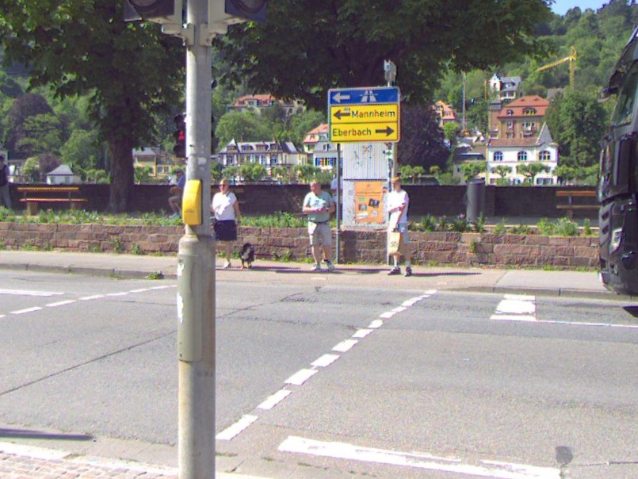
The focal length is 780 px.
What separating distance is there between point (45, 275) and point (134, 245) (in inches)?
205

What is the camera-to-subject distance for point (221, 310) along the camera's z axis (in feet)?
30.4

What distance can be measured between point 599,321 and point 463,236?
7339 millimetres

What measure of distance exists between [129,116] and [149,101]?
81cm

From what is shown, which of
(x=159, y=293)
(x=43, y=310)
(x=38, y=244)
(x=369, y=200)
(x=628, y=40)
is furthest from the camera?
(x=38, y=244)

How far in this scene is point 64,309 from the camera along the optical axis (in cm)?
908

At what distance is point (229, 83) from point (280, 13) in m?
3.28

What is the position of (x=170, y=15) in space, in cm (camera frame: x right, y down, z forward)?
(-63, -91, 320)

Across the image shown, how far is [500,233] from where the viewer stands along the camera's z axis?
15.9m

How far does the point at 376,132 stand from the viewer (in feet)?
53.8

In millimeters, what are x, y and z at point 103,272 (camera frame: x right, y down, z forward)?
(-4031, 596, 14320)

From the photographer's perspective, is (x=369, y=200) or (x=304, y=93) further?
(x=304, y=93)

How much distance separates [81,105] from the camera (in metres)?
22.1

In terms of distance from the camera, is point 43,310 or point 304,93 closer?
point 43,310

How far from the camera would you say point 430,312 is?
30.4 ft

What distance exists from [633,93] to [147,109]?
19.1 m

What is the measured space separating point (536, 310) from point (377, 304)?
75.4 inches

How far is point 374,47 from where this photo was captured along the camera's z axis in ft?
72.7

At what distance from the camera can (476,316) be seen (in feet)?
29.8

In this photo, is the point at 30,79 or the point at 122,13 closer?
the point at 122,13

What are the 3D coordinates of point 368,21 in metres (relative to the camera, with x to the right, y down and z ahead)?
(1.15, -4.91, 18.25)

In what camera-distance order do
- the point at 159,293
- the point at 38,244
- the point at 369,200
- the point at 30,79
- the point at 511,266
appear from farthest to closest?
the point at 30,79 → the point at 38,244 → the point at 369,200 → the point at 511,266 → the point at 159,293

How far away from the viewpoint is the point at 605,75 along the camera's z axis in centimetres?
1141
